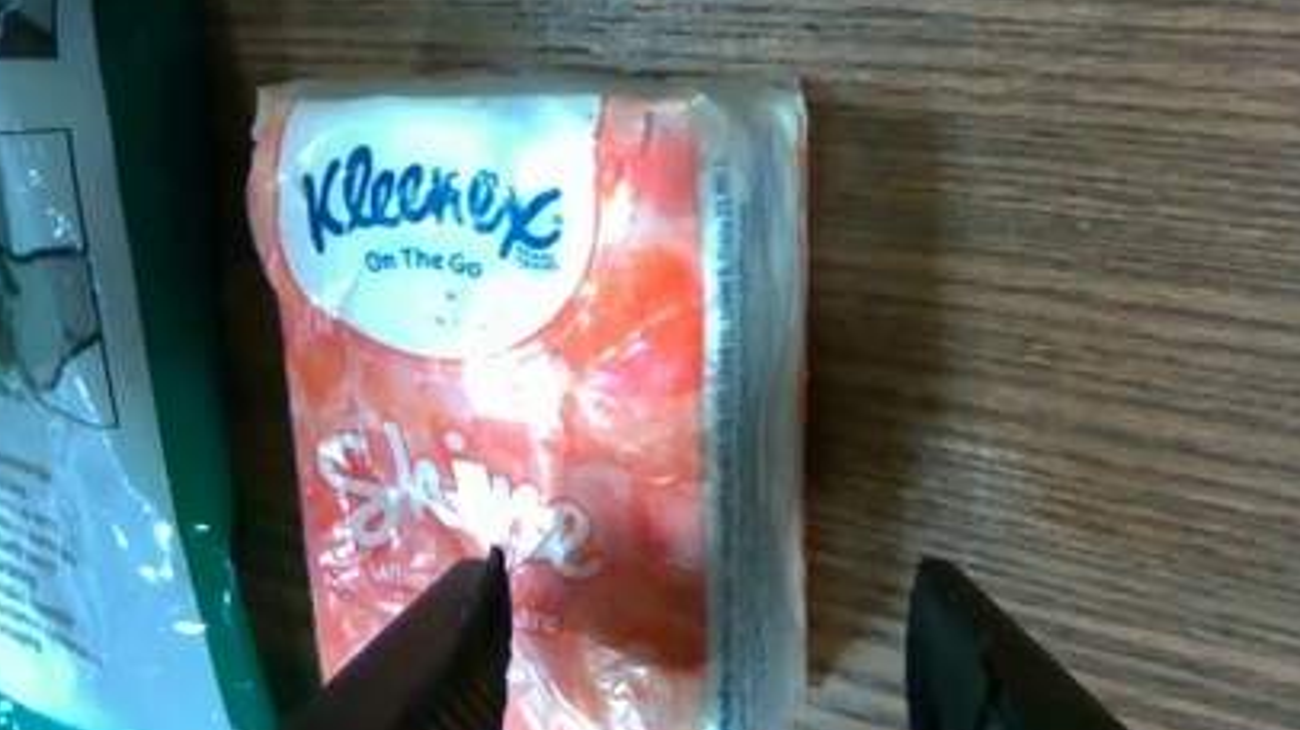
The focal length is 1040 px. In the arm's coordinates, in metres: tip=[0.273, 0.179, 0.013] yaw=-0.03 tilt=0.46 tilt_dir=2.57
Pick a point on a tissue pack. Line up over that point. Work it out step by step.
Tissue pack: at (542, 392)
Going straight down, the gripper lands at: (704, 610)
Offset right in the picture ≈ -0.016 m
Offset up in the picture ≈ 0.019 m
Picture right, in the arm's axes = (cos(yaw), sin(yaw)) = (cos(-0.03), sin(-0.03)) = (1.000, -0.030)
Picture up, in the arm's axes = (-sin(yaw), cos(yaw)) = (0.030, 1.000)
Move = offset right × picture right + offset up × picture up = -0.016 × (1.000, -0.030) + 0.019 × (0.030, 1.000) = (-0.015, 0.019) m
Target = tip + move = (0.273, 0.179) + (-0.015, 0.019) = (0.258, 0.198) m
Distance to move = √((-0.015)² + 0.019²) = 0.024 m
Already lined up (within 0.02 m)? 0.024 ≥ 0.02, so no
